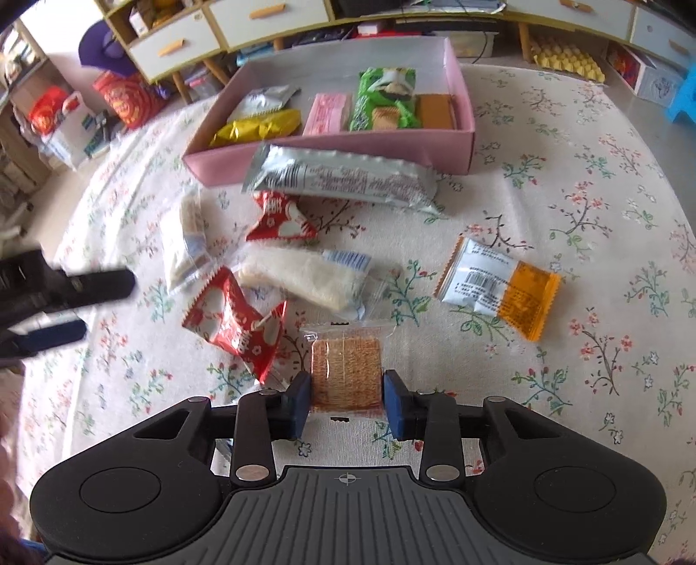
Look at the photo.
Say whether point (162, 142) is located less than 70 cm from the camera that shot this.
yes
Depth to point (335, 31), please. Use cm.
approximately 77.2 cm
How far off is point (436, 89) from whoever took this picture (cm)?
approximately 28.4 cm
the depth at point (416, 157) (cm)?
approximately 22.5 cm
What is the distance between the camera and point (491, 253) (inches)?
approximately 7.5 in
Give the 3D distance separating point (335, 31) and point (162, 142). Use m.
approximately 0.797 m
